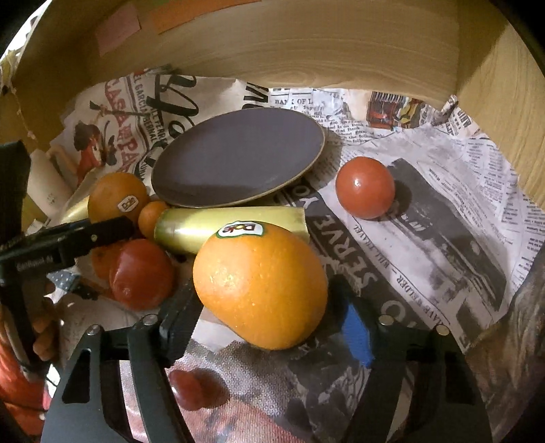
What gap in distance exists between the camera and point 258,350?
102 mm

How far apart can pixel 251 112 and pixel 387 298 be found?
0.913 ft

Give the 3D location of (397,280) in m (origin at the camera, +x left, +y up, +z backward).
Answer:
(-0.082, -0.034, -0.111)

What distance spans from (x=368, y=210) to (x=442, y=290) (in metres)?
0.077

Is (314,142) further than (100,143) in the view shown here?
No

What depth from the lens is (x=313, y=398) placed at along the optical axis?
0.074 m

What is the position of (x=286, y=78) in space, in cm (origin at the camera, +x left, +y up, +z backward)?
(-3.1, 24.1, -28.3)

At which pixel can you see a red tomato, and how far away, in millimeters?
[141, 274], 109 millimeters

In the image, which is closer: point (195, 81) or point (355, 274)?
point (355, 274)

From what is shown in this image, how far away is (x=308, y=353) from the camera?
0.094 metres

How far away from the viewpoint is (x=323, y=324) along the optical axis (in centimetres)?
10.4

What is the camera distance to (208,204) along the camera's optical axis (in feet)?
0.517

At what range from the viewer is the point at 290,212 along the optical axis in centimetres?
12.6

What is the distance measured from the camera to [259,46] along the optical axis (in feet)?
0.798

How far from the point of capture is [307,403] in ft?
0.239

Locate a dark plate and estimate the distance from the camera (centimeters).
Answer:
(235, 160), 21.9 centimeters

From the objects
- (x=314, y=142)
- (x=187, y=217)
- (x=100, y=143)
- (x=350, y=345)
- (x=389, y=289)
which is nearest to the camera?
(x=350, y=345)

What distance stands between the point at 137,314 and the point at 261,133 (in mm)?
235

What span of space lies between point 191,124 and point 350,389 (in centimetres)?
36.6
